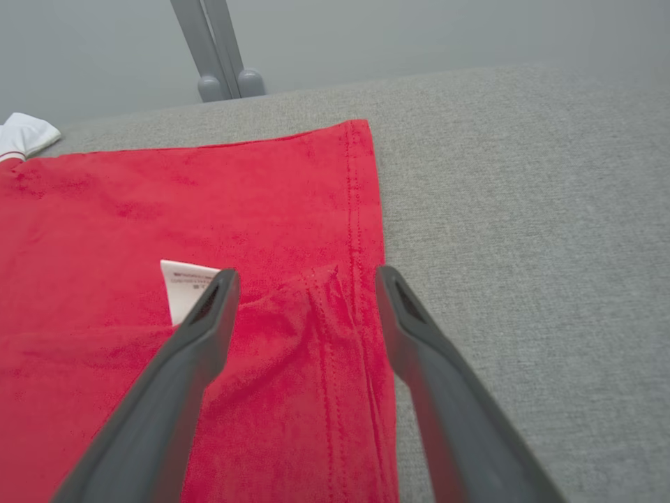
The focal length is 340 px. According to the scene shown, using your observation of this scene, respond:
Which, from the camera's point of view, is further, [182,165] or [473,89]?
[473,89]

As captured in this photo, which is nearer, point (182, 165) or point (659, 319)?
point (659, 319)

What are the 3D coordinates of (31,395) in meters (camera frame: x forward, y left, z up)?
(0.142, 0.142, -0.068)

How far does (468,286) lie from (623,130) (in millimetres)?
169

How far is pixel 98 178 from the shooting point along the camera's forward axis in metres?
0.222

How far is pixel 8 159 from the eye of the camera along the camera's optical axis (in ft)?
0.783

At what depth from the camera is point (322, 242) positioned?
0.189 m

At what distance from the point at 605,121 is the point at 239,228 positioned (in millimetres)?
254

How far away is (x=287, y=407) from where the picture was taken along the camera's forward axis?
0.140 metres

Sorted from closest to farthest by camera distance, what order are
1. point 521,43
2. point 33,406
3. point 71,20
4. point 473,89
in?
point 33,406 < point 473,89 < point 71,20 < point 521,43

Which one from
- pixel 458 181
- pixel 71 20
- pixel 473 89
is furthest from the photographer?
pixel 71 20

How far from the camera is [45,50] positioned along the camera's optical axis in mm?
473

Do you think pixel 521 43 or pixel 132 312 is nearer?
pixel 132 312

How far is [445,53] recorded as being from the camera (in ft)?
1.798

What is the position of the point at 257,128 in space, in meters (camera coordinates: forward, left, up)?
(0.257, 0.059, 0.093)

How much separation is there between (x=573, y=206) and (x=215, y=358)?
0.684 feet

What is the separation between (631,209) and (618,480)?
0.139 meters

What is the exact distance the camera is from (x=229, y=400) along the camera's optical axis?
0.461 feet

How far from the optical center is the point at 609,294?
17.5cm

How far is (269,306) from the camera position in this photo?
6.11 inches

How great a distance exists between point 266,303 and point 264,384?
0.114 ft

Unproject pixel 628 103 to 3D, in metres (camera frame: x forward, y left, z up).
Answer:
(0.260, -0.208, 0.106)

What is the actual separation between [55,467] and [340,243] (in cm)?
16.4
